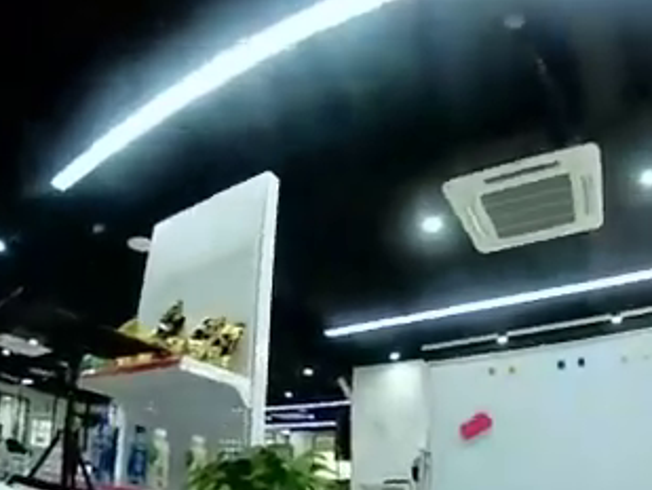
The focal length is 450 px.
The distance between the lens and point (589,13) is 1.83 metres.
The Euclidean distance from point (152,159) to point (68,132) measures 0.63 metres.
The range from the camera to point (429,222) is 3.41 metres.
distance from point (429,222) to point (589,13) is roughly 2.02 metres
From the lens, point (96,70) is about 2.19 metres away.
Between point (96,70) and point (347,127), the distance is 1.55 metres.
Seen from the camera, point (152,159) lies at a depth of 2.87 metres.
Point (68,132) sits 2.54 metres from the camera.
